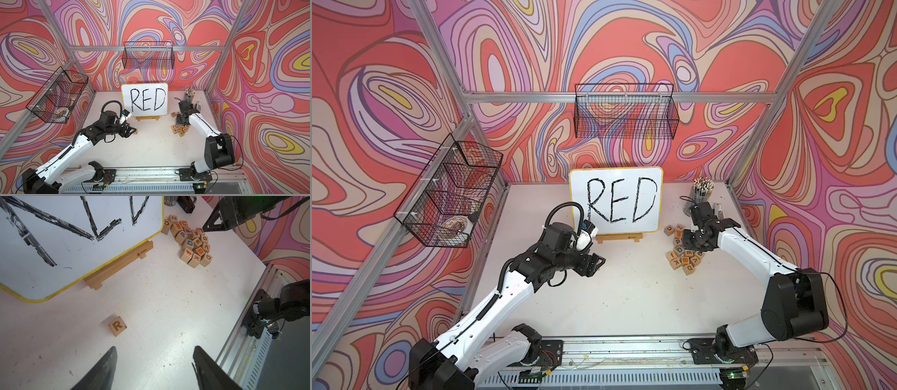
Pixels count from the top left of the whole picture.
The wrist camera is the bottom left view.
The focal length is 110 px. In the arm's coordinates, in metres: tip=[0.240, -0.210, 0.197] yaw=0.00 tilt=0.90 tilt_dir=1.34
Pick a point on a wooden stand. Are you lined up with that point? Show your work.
Wooden stand: at (120, 266)
Where the gripper would land if lowered straight down: (133, 344)
Offset right in the image ≈ -0.048 m
Offset up in the image ≈ 0.162 m
Image right, in the arm's axes = (cos(yaw), sin(yaw)) = (cos(0.00), sin(0.00)) = (1.000, 0.000)
Image up, in the arm's axes = (-sin(yaw), cos(yaw)) = (0.000, 1.000)
Move = offset right × image right + offset up × image up = -0.048 × (1.000, 0.000) + 0.162 × (0.000, 1.000) = (-0.048, 0.162) m
Goal = tip + move = (0.240, -0.210) + (-0.048, 0.162) = (0.192, -0.048) m
Distance to move = √((-0.048)² + 0.162²) = 0.169 m
Lined up (within 0.02 m)? 0.169 ≥ 0.02, so no
